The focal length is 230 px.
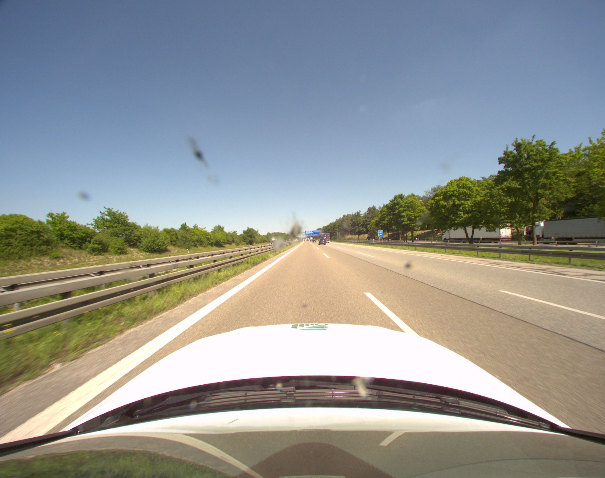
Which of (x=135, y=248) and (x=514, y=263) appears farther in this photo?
(x=135, y=248)

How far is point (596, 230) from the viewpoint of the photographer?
3140 centimetres

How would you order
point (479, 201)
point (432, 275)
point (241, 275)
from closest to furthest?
point (432, 275)
point (241, 275)
point (479, 201)

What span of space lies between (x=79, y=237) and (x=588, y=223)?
71832 mm

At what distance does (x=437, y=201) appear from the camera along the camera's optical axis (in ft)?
113

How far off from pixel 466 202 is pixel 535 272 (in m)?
27.6

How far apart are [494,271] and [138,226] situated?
5413 centimetres

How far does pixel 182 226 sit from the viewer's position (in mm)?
61191

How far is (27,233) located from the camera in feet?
85.1

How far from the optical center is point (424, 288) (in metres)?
6.70

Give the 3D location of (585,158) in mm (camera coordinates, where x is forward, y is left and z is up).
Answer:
(17844, -22009, 6124)

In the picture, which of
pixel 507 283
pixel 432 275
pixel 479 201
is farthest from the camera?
pixel 479 201

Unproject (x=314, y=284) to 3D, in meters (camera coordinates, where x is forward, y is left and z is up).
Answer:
(7.46, -0.27, -1.54)

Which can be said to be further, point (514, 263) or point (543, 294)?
point (514, 263)

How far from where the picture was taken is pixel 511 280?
7.54 m

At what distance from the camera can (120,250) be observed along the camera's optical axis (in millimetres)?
37175

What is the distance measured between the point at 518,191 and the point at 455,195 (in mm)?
6981

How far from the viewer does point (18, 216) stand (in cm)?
2620

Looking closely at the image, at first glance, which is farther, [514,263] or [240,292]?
[514,263]

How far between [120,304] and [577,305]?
9.54 meters

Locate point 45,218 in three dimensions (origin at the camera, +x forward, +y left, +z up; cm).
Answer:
(3110, 3583, 256)

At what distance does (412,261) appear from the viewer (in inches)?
541

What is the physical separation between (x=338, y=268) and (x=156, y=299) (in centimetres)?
793
